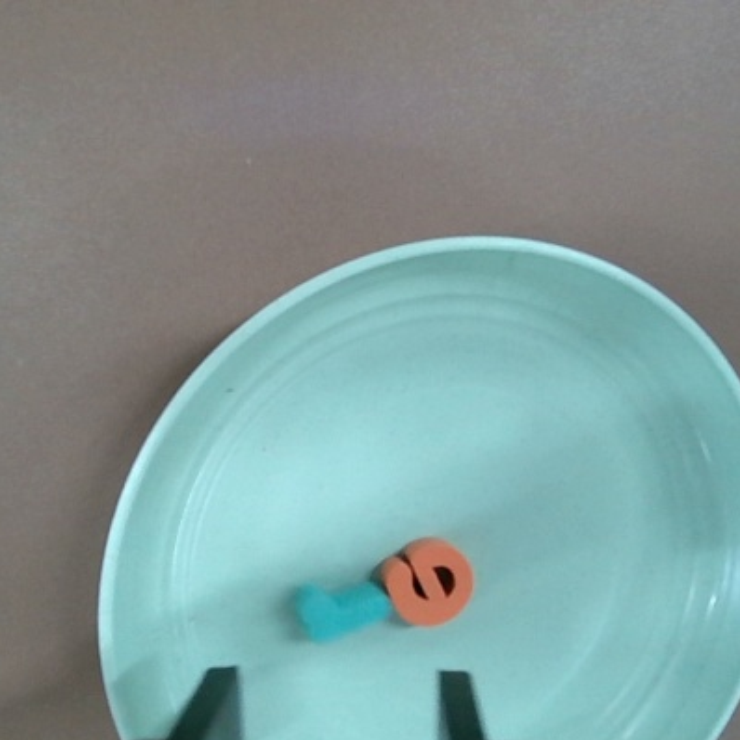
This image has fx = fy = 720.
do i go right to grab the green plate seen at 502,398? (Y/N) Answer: Y
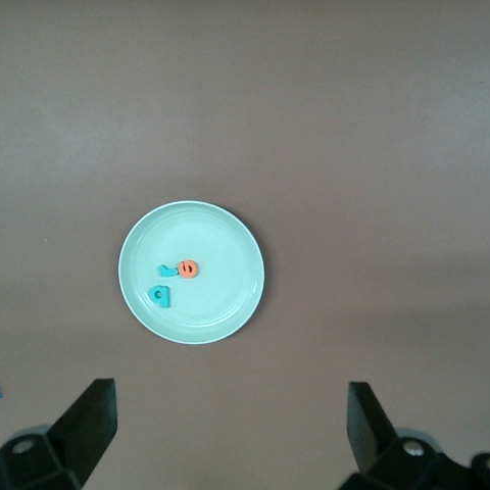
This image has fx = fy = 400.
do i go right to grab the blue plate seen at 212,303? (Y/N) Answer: N
